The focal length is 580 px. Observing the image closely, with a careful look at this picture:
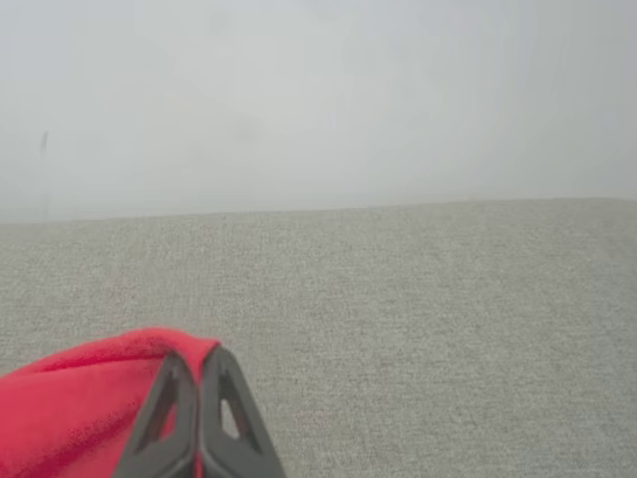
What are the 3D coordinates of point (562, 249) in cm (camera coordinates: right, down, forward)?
(14.2, 0.8, 36.9)

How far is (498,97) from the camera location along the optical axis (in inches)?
21.31

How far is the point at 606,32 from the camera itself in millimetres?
527

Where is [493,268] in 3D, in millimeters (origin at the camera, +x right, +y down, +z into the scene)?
(97, 18, 342)

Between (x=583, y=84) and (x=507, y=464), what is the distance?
412 millimetres

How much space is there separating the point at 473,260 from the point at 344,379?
0.13 meters

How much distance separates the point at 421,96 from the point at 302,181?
0.12 meters

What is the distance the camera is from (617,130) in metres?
0.57

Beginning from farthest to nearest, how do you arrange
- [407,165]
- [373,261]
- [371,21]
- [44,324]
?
[407,165], [371,21], [373,261], [44,324]

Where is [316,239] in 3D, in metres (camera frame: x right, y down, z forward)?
(-0.002, 0.000, 0.367)

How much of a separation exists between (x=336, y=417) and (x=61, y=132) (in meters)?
0.39

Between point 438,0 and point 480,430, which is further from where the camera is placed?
point 438,0

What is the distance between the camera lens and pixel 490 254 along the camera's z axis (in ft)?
1.17

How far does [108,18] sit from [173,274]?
25.6 centimetres

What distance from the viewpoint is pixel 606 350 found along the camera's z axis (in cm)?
28.7

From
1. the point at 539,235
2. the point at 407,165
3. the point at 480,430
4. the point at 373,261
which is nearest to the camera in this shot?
the point at 480,430

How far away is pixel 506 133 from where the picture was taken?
557 millimetres

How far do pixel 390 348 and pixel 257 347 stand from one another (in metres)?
0.06

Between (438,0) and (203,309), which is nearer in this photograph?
(203,309)

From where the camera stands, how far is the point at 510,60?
0.53 metres

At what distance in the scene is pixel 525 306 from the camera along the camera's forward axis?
0.31 metres

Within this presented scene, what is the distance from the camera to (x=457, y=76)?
1.730 ft

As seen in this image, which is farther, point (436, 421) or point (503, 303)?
point (503, 303)
